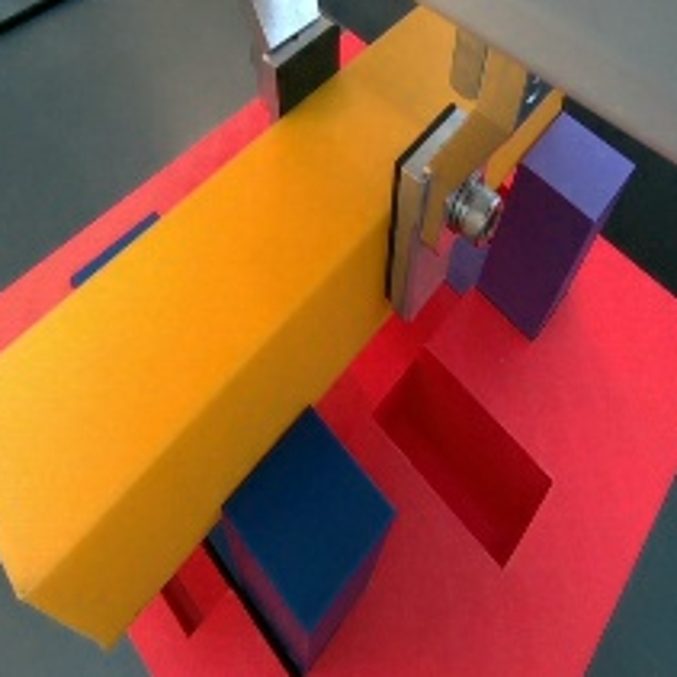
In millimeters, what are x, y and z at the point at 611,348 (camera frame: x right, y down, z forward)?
(115, 3, 211)

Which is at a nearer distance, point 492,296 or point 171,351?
point 171,351

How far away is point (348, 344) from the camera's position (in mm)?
133

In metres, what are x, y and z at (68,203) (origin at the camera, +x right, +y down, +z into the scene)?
(-0.162, -0.061, 0.296)

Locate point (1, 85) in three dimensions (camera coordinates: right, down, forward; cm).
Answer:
(-23.0, -13.0, 33.5)

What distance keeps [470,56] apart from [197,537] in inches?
4.07

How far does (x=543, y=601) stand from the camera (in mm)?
166

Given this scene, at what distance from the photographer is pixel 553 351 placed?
0.684ft

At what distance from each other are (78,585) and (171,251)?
52mm

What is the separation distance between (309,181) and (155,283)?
0.040m

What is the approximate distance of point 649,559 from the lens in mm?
231

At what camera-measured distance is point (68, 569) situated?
8.2 cm

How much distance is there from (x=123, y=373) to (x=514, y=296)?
0.159 metres

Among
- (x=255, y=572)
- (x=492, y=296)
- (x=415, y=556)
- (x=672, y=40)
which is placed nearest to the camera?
(x=672, y=40)

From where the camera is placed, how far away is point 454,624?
0.162 metres

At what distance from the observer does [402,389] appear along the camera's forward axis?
22.5cm

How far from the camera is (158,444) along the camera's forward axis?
0.289ft

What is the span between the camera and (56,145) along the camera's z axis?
31.5 cm

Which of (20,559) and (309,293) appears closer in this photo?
(20,559)

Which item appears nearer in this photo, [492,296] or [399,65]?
[399,65]

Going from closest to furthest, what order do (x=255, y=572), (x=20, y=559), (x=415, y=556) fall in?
1. (x=20, y=559)
2. (x=255, y=572)
3. (x=415, y=556)

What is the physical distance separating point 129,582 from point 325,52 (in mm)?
107

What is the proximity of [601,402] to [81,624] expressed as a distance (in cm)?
18.7
